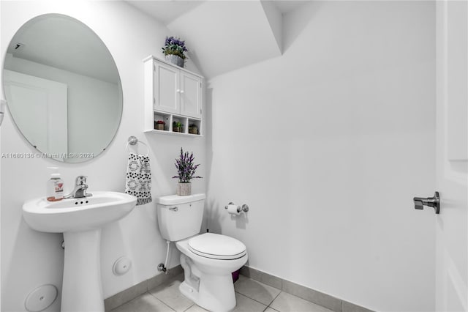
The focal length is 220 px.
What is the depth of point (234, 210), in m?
2.059
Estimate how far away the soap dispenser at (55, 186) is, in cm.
130.8
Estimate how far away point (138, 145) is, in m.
1.758
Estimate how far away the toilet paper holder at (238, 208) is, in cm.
207.2
